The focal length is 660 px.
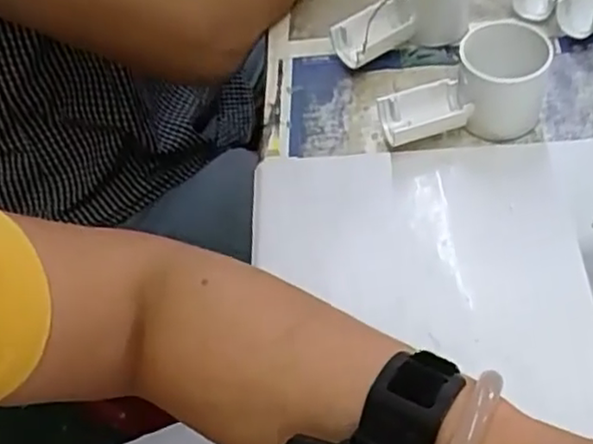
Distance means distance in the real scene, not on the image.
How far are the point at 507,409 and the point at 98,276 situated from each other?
0.199 metres

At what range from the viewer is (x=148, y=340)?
322 mm

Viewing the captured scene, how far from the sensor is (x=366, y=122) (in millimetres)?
481

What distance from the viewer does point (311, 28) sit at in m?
0.550

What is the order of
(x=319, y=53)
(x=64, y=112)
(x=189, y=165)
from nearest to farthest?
1. (x=319, y=53)
2. (x=64, y=112)
3. (x=189, y=165)

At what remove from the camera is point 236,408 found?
30.9cm

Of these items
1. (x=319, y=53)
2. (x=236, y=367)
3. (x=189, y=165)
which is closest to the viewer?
(x=236, y=367)

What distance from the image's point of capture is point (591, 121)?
1.481ft

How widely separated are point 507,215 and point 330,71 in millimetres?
186

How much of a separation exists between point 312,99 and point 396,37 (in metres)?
0.077

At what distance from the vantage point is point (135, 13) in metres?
0.496

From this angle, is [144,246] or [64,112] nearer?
[144,246]

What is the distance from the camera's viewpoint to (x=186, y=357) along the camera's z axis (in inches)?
12.42

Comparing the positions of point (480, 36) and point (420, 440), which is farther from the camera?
point (480, 36)

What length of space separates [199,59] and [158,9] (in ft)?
0.150

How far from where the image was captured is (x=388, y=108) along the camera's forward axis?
456 mm

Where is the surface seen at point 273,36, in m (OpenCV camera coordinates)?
(-0.014, -0.142, 0.553)

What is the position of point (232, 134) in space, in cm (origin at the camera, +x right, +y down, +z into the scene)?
(-6.6, -9.4, 77.4)

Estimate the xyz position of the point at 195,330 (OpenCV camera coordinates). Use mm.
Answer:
(-46, 52, 315)

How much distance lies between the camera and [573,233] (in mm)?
399

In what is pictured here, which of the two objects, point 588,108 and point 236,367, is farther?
point 588,108

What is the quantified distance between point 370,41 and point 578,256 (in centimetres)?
22.3

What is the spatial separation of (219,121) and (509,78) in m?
0.407
